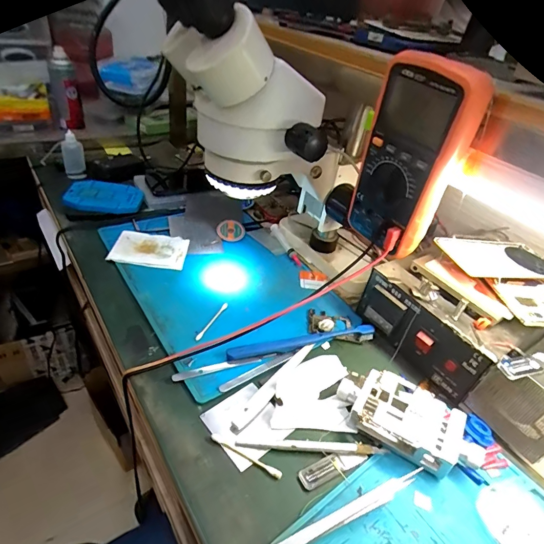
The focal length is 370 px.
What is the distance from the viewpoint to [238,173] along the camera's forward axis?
1.302 feet

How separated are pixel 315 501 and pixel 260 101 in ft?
1.166

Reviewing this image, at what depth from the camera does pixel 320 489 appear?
0.325 metres

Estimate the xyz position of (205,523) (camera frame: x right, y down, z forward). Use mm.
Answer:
(-53, 201, 295)

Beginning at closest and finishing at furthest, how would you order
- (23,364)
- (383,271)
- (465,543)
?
(465,543), (383,271), (23,364)

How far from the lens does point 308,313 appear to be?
1.620 ft

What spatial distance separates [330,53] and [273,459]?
17.26 inches

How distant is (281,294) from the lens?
1.699 feet

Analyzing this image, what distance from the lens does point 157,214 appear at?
0.633 meters

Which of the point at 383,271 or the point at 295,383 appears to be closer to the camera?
the point at 295,383

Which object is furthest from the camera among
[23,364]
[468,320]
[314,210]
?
[23,364]

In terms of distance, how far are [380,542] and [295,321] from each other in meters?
0.247

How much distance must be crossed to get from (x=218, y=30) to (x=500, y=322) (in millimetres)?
393

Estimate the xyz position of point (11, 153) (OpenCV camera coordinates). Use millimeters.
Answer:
(-492, -225, 700)

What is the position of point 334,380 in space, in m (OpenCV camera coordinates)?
(0.070, 0.122, 0.418)

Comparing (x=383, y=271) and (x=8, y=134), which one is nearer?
(x=383, y=271)

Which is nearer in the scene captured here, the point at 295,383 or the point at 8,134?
the point at 295,383

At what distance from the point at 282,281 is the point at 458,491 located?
12.49 inches

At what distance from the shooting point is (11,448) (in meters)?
1.006

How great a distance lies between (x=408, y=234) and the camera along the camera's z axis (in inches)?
14.46

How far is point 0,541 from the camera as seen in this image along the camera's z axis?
0.888m

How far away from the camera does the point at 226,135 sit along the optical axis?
0.366 meters

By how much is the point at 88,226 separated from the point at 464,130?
20.68 inches
